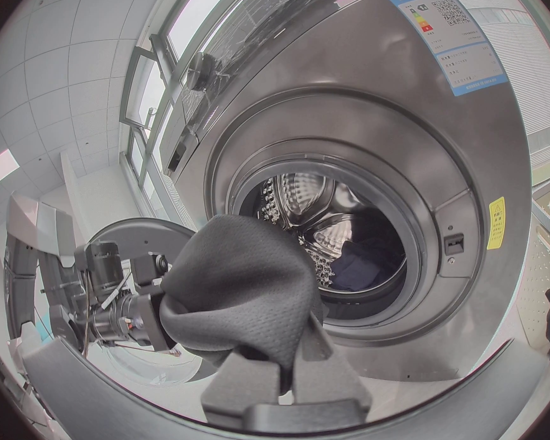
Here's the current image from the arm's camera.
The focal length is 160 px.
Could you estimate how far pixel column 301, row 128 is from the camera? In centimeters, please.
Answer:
15.6 cm
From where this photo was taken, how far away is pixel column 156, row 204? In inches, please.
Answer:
112.6 in
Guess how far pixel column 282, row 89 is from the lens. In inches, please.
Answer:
5.3 in
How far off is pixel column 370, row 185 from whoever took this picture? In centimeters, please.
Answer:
13.9 cm
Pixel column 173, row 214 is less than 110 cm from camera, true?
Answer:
No
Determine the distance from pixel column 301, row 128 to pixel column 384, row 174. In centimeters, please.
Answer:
9.6 cm
